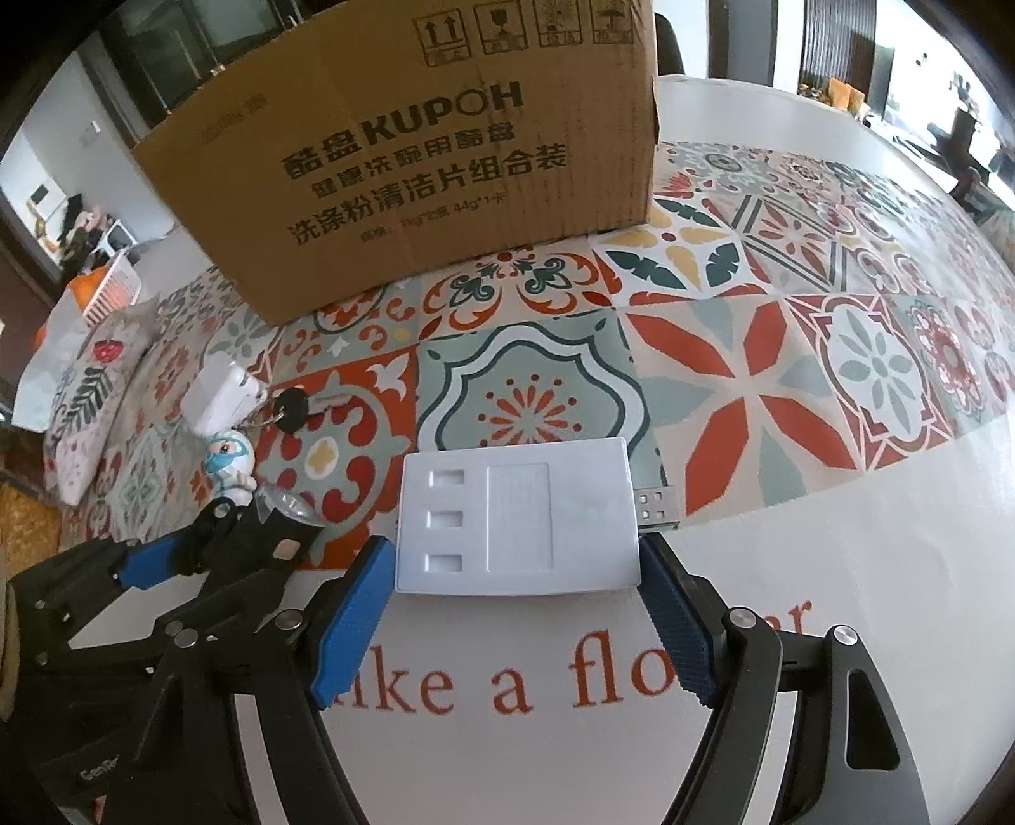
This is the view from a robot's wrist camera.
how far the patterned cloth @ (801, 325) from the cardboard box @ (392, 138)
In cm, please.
20.4 centimeters
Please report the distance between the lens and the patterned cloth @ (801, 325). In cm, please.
14.8 centimeters
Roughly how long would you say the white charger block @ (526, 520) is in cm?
7.4 centimeters
